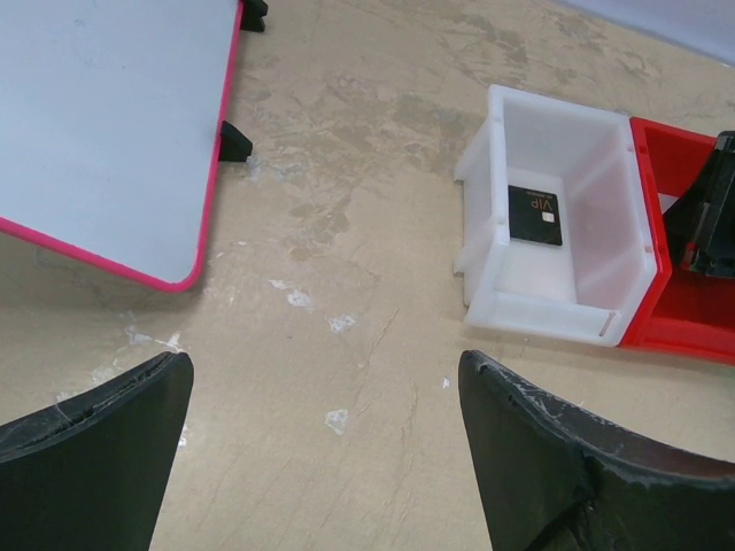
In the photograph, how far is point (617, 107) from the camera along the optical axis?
0.529m

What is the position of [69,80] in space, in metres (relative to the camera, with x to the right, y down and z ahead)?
(-0.171, -0.112, 0.275)

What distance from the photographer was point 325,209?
397 millimetres

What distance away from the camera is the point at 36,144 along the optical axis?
0.252m

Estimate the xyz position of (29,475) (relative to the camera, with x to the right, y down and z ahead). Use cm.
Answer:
(-5.0, 3.0, 7.0)

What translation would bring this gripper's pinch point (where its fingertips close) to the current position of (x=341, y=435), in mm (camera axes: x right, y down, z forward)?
(-4, 81, 182)

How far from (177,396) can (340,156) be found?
32.0 centimetres

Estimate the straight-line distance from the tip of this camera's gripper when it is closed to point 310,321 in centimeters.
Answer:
21.1

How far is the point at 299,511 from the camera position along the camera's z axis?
0.305m

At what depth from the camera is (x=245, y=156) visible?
0.386 meters

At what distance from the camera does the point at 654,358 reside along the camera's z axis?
0.410 m

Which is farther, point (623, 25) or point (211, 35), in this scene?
point (623, 25)

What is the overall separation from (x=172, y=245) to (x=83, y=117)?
90 millimetres

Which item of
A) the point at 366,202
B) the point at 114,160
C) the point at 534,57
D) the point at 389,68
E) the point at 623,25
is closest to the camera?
the point at 114,160

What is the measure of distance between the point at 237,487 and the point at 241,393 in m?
0.058

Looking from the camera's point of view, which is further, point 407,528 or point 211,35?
point 211,35

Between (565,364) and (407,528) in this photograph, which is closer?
(407,528)

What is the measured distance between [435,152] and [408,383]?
0.699 feet

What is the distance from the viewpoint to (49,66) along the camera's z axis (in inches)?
10.49

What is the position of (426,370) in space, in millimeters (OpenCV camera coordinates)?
(43, 69, 361)

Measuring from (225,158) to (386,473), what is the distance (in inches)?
10.43

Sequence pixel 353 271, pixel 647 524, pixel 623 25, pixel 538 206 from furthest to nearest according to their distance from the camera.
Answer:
1. pixel 623 25
2. pixel 538 206
3. pixel 353 271
4. pixel 647 524

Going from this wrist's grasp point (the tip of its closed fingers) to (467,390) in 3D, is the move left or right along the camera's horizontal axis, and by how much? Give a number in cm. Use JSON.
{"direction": "right", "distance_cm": 4.1}

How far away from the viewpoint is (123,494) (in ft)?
0.328

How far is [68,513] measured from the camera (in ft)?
0.262

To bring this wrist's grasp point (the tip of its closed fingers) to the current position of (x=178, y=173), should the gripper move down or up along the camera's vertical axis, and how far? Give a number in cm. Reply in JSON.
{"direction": "up", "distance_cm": 9.6}

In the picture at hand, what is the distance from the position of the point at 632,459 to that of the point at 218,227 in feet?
1.117
